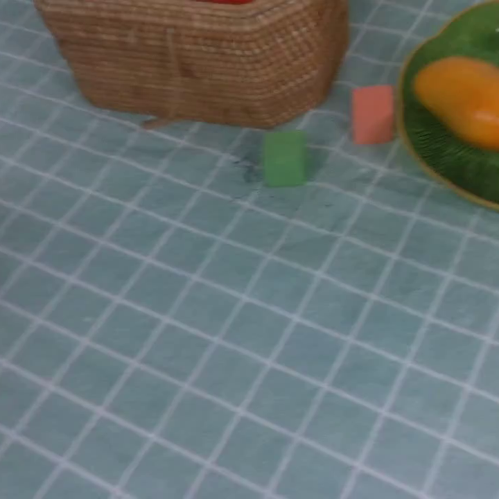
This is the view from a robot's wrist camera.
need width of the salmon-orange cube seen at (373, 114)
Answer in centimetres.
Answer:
~3.7 cm
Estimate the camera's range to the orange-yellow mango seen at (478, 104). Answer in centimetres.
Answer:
~52.9 cm
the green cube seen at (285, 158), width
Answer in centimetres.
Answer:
~3.8 cm
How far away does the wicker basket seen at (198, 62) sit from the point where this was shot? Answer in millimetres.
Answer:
~567 mm
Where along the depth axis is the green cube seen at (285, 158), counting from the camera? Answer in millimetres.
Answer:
~556 mm
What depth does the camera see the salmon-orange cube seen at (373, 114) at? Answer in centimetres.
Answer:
~56.4 cm
